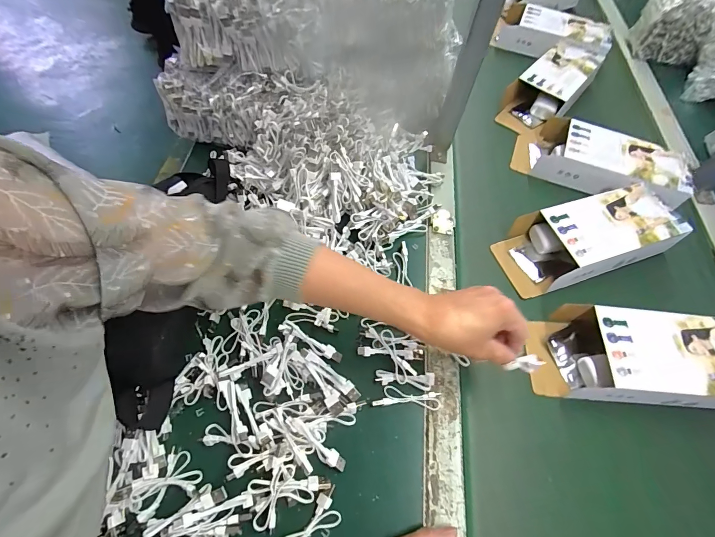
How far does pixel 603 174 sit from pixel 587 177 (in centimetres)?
2.1

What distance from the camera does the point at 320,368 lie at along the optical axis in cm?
39.9

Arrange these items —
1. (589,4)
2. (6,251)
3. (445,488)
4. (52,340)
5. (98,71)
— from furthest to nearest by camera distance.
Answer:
1. (98,71)
2. (589,4)
3. (445,488)
4. (52,340)
5. (6,251)

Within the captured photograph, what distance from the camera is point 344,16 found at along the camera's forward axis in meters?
0.501

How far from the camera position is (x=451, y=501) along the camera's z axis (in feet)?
1.178

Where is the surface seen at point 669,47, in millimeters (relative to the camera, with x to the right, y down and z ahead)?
(656, -465, 732)

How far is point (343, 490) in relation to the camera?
0.354 m

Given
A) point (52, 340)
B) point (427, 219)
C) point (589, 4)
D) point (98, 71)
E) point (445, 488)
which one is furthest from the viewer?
point (98, 71)

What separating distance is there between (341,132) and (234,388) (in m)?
0.368

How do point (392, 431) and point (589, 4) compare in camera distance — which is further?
point (589, 4)

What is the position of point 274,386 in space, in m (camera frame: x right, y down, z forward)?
(-0.092, 0.131, 0.386)

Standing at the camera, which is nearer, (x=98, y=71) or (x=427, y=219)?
(x=427, y=219)

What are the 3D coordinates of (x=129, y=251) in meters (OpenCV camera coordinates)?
(-0.148, -0.011, 0.225)

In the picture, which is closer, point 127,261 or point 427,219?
point 127,261

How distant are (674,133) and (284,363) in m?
0.935

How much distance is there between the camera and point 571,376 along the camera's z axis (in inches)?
16.94

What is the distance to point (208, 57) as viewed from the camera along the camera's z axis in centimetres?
50.5

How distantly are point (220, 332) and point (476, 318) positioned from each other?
300 mm

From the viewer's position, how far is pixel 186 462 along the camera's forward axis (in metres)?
0.359

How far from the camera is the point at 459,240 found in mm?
533

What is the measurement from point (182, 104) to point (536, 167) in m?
0.571

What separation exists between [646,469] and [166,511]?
1.767 feet

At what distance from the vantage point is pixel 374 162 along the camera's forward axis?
479 mm
